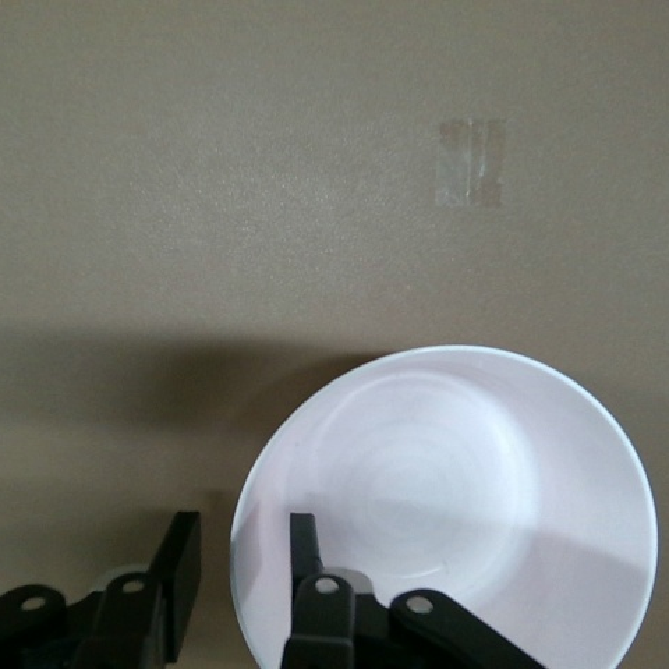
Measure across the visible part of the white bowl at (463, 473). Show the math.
True size ≈ 11.6 cm
Edge pixels: (237, 507), (654, 507)
Size in pixels = 654 - 237 = 417 px
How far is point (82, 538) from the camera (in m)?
0.188
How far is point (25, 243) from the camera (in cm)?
17.6
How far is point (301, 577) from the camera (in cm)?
12.4
